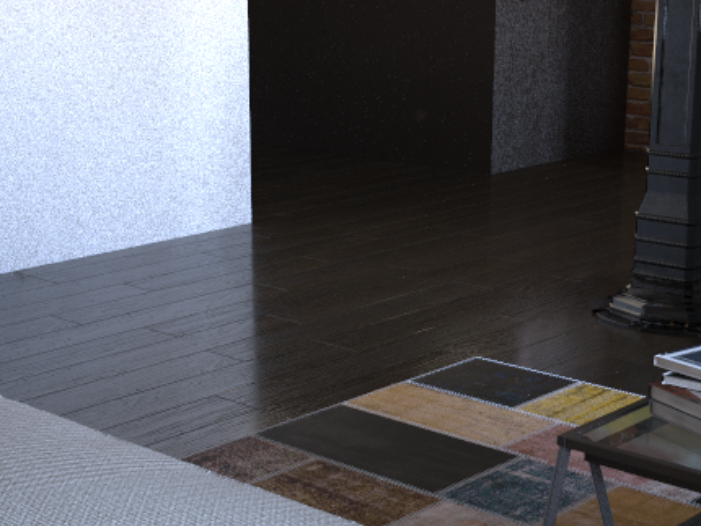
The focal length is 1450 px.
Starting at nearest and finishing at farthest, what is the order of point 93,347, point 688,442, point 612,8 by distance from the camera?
point 688,442
point 93,347
point 612,8

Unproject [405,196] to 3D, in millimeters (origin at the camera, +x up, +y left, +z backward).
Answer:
(275, -225, -6033)

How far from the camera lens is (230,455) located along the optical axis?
2.99 m

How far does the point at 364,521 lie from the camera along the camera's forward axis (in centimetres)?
265

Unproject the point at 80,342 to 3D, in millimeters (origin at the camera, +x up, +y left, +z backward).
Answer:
(-215, 727, -3860)

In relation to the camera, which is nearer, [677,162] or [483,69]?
[677,162]

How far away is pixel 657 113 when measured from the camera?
4.01m

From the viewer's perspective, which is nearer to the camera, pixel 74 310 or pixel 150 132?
pixel 74 310

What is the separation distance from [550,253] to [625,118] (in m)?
2.59

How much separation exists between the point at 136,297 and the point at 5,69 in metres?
0.87

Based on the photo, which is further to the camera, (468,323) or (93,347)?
(468,323)

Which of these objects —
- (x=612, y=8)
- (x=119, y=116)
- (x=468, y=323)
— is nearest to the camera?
(x=468, y=323)

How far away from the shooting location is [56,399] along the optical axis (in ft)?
11.1

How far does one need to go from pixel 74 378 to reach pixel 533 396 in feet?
3.68

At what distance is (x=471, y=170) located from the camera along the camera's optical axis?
665 cm

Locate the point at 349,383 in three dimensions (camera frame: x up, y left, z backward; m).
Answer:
(-0.29, 0.00, -3.51)

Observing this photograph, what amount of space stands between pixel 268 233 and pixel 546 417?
2.23 metres

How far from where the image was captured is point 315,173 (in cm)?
661

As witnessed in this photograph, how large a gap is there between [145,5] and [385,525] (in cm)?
279

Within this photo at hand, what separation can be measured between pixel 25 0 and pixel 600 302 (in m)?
2.03

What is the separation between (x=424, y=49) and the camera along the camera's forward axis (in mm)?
6718

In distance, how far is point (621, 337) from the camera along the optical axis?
12.8 feet

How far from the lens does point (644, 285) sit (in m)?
4.10
